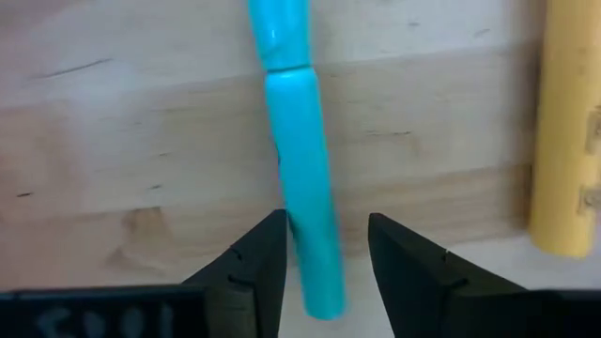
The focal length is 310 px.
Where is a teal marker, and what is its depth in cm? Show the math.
Pixel: (300, 161)
Edge pixels: (278, 161), (327, 155)
Apparent size = sqrt((327 - 278)^2 + (161 - 155)^2) = 49 px
Actual size ≈ 1.5 cm
Depth = focal length * actual size / apparent size = 310 * 1.5 / 49 = 9.5 cm
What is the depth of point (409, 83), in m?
0.099
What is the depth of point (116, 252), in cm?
11.9
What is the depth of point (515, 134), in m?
0.106
